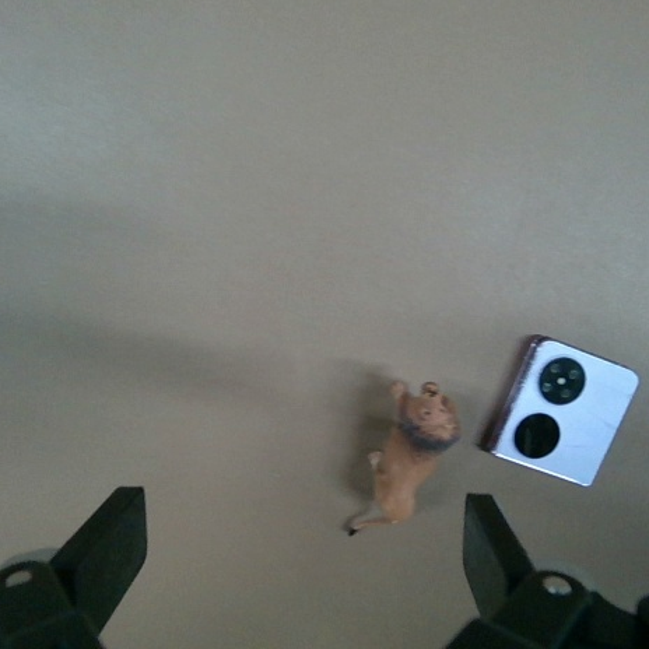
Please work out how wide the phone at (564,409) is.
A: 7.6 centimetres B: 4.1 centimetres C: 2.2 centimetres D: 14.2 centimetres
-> A: 7.6 centimetres
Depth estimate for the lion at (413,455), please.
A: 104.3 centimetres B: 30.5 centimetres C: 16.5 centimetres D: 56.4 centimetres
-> B: 30.5 centimetres
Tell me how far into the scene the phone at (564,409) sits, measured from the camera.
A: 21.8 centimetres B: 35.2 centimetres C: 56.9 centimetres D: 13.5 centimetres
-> B: 35.2 centimetres
